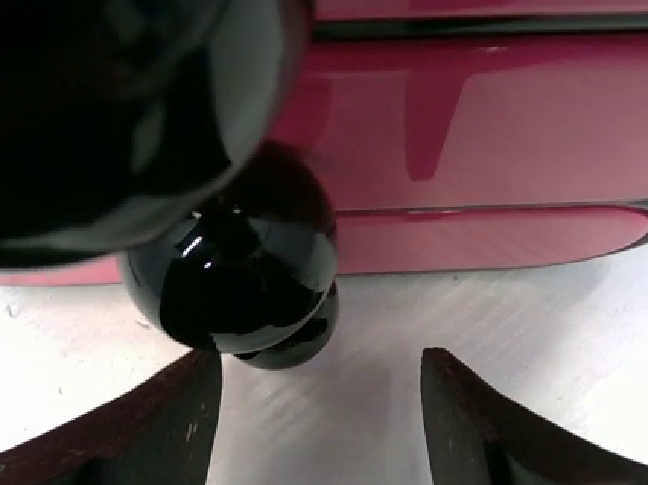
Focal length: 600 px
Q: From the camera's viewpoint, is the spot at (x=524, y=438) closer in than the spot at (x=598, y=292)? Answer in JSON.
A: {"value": true}
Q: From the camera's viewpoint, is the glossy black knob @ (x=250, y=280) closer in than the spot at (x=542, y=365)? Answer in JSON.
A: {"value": true}
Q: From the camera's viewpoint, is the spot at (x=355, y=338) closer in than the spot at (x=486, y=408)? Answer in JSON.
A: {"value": false}
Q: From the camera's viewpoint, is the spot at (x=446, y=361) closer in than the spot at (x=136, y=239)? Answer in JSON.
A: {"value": false}
